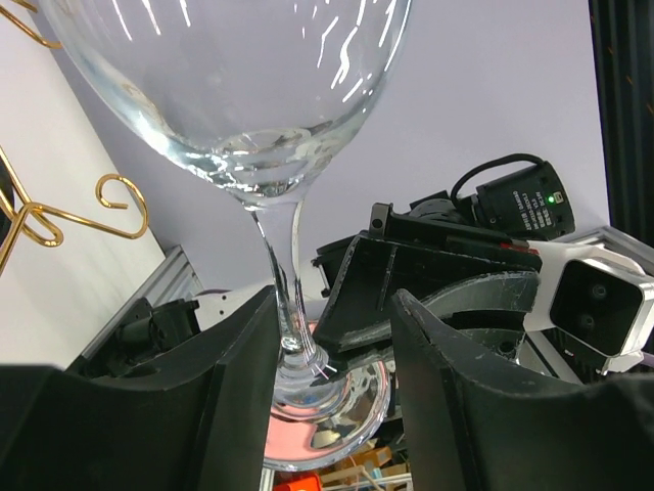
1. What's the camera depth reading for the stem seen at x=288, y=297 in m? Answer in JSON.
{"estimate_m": 0.135}
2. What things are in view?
A clear stemmed glass, dark gripper fingers, another robot arm, a curled gold wire object and some metal framing.
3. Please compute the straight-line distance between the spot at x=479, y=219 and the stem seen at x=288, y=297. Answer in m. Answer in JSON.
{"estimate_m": 0.199}
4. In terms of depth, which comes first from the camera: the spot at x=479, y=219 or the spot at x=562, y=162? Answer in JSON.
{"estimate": "spot at x=479, y=219"}
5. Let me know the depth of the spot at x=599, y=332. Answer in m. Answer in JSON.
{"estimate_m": 0.206}
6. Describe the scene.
A clear stemmed glass is held between dark gripper fingers in the foreground, with another robot arm reaching in near its stem. Behind them are a plain pale grey surface, a curled gold wire object at the left and a dark strip at the right.
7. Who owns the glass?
Can't tell from the photo.
